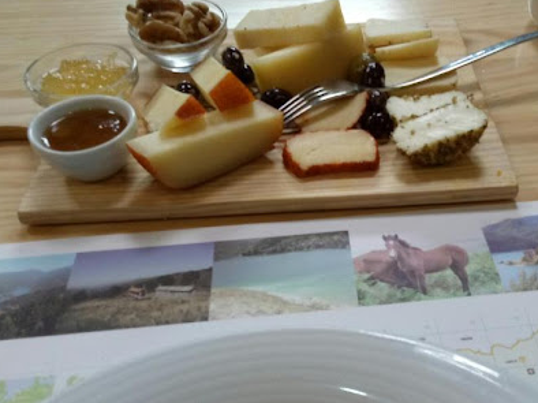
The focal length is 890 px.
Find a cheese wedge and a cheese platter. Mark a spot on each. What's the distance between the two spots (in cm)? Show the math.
Cheese wedge: pixel (209, 145), depth ~ 53.5 cm
Cheese platter: pixel (272, 165), depth ~ 55.7 cm
Gap in the image plane ~ 3.8 cm
Depth gap = 55.7 - 53.5 = 2.2 cm
Total distance = sqrt(gap in the image plane**2 + depth gap**2) = sqrt(3.8**2 + 2.2**2) = 4.4 cm
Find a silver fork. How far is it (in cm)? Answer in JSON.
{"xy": [352, 89], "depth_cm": 59.7}
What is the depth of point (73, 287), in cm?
49.5
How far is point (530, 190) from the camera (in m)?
0.540
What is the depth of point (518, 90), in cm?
61.6
